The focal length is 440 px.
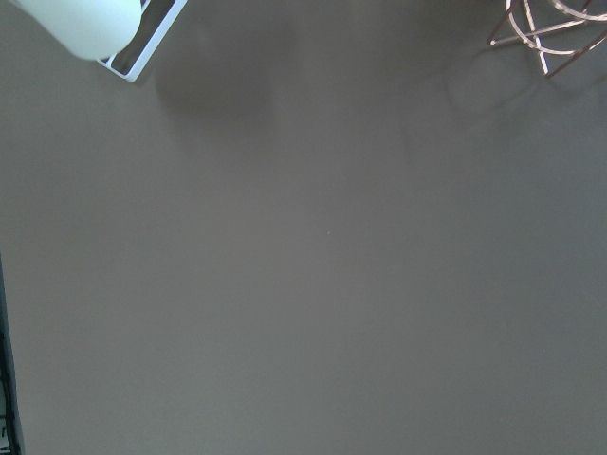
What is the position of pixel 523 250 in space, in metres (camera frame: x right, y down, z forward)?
(0.208, 0.020, 0.418)

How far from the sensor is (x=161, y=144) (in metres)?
0.461

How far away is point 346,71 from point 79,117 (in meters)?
0.287

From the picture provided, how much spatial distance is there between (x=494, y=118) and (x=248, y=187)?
25.0 centimetres

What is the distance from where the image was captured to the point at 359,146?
17.24 inches

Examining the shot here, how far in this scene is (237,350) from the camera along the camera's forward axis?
0.445m

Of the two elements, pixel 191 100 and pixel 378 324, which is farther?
pixel 191 100

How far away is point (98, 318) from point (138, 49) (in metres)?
0.286

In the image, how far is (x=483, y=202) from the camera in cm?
42.3

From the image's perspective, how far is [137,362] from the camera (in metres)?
0.457

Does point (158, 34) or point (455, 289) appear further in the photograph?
point (158, 34)

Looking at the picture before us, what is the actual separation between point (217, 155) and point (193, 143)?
2.9 centimetres

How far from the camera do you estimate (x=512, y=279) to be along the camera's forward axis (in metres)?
0.418

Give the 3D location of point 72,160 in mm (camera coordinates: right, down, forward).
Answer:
(-247, -74, 471)

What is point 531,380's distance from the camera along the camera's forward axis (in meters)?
0.414

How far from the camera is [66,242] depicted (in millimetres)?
469

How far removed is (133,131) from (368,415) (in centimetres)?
37.6

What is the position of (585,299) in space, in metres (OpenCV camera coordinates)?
(0.263, 0.065, 0.411)

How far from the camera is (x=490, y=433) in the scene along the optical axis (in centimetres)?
41.6

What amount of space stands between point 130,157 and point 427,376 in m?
0.373
